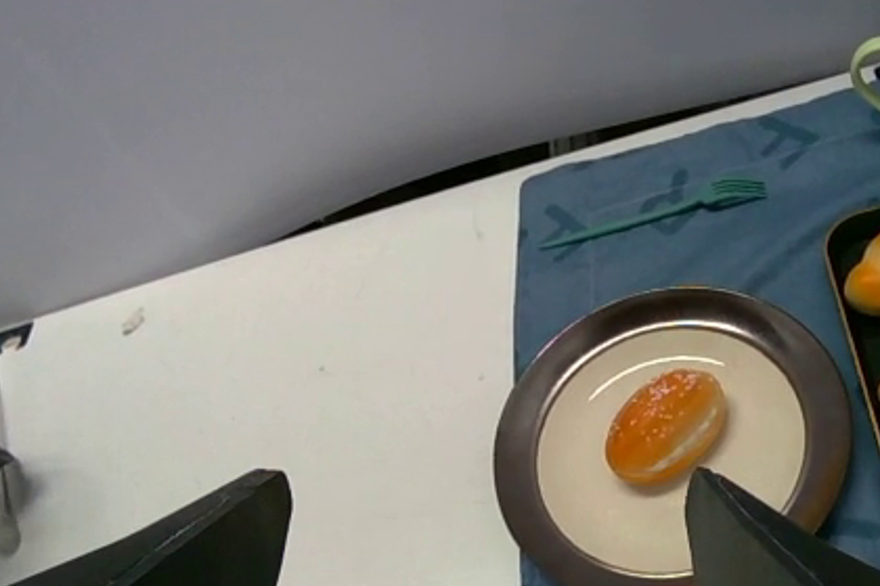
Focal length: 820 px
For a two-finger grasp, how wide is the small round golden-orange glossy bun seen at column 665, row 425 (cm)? About 5.7 centimetres
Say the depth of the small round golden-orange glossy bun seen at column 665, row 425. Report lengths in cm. About 48.8 centimetres
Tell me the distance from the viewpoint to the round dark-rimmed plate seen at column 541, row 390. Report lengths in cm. About 56.7 centimetres
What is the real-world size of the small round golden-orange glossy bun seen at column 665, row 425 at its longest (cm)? About 8.5 centimetres
